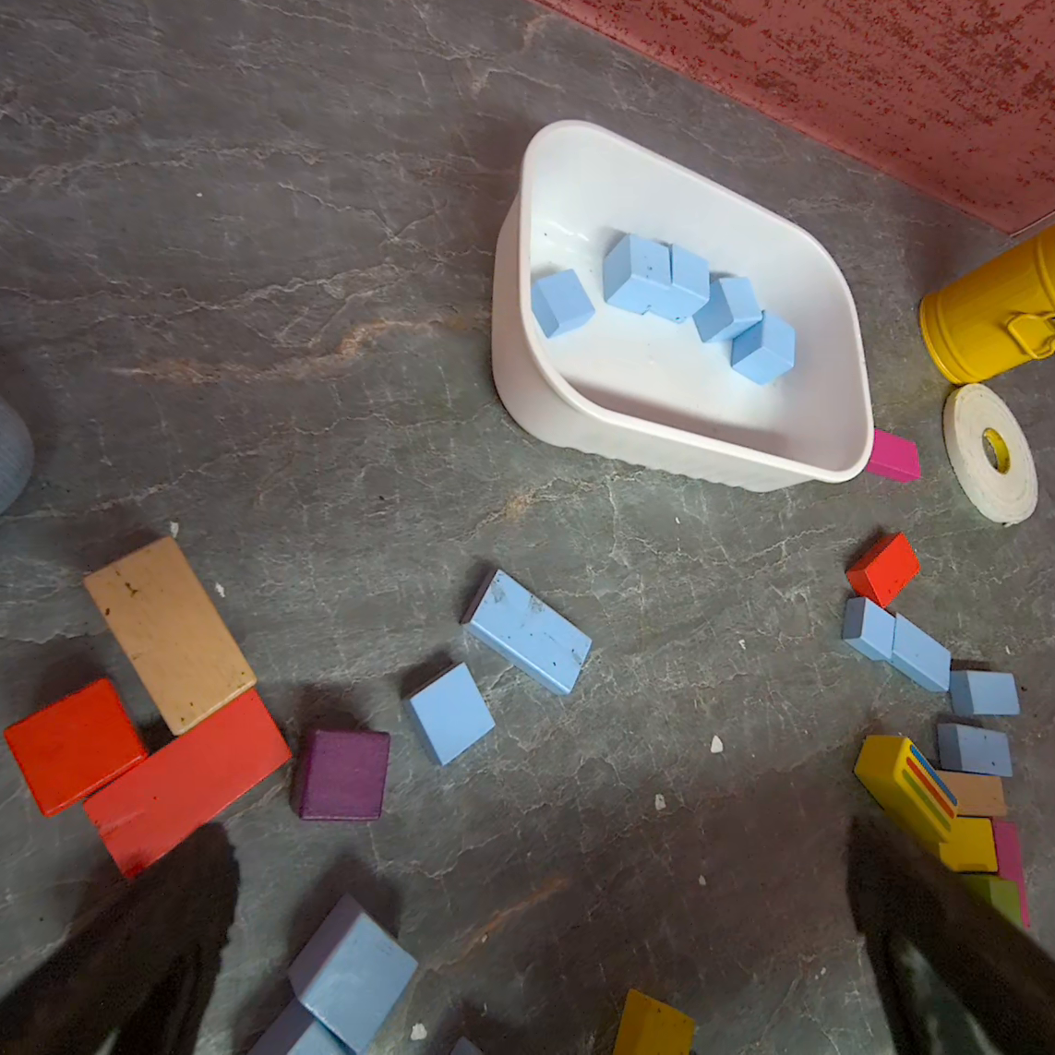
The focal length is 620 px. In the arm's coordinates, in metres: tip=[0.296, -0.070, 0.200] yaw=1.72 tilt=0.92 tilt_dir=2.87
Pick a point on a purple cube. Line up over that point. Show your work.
Purple cube: at (338, 791)
Where the gripper would land: (341, 783)
Offset right in the image: about 0.000 m
Offset up in the image: about -0.003 m
Image right, in the arm's axes = (cos(yaw), sin(yaw)) = (cos(1.72), sin(1.72)) = (-0.149, 0.989)
Image up, in the arm's axes = (-sin(yaw), cos(yaw)) = (-0.989, -0.149)
Move = offset right * image right + offset up * image up = 0.000 * (-0.149, 0.989) + (-0.003) * (-0.989, -0.149) = (0.003, 0.000) m
Goal = tip + move = (0.296, -0.070) + (0.003, 0.000) = (0.299, -0.070) m
Distance to move = sqrt(0.003^2 + 0.000^2) = 0.003 m
Lined up to begin with (within 0.02 m)? 0.003 < 0.02, so yes
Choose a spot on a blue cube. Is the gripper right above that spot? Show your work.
Blue cube: at (449, 706)
Where the gripper would land: (341, 783)
Offset right in the image: about 0.045 m
Offset up in the image: about 0.026 m
Image right, in the arm's axes = (cos(yaw), sin(yaw)) = (cos(1.72), sin(1.72)) = (-0.149, 0.989)
Image up, in the arm's axes = (-sin(yaw), cos(yaw)) = (-0.989, -0.149)
Move = offset right * image right + offset up * image up = 0.045 * (-0.149, 0.989) + 0.026 * (-0.989, -0.149) = (-0.032, 0.041) m
Goal = tip + move = (0.296, -0.070) + (-0.032, 0.041) = (0.264, -0.029) m
Distance to move = sqrt((-0.032)^2 + 0.041^2) = 0.052 m
Lined up (within 0.02 m)? 0.052 >= 0.02, so no
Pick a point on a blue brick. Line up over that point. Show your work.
Blue brick: at (509, 618)
Where the gripper would land: (341, 783)
Offset right in the image: about 0.074 m
Offset up in the image: about 0.063 m
Image right, in the arm's axes = (cos(yaw), sin(yaw)) = (cos(1.72), sin(1.72)) = (-0.149, 0.989)
Image up, in the arm's axes = (-sin(yaw), cos(yaw)) = (-0.989, -0.149)
Move = offset right * image right + offset up * image up = 0.074 * (-0.149, 0.989) + 0.063 * (-0.989, -0.149) = (-0.073, 0.064) m
Goal = tip + move = (0.296, -0.070) + (-0.073, 0.064) = (0.223, -0.006) m
Distance to move = sqrt((-0.073)^2 + 0.064^2) = 0.097 m
Lined up to begin with (within 0.02 m)? 0.097 >= 0.02, so no
